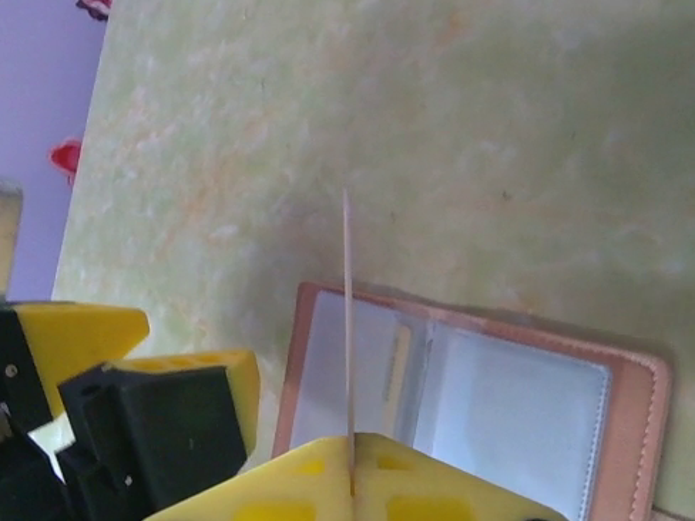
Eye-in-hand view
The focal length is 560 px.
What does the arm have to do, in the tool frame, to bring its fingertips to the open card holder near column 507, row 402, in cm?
5.4cm to the right; 5.2cm down; 7.5cm forward
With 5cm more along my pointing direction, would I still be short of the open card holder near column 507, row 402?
Yes
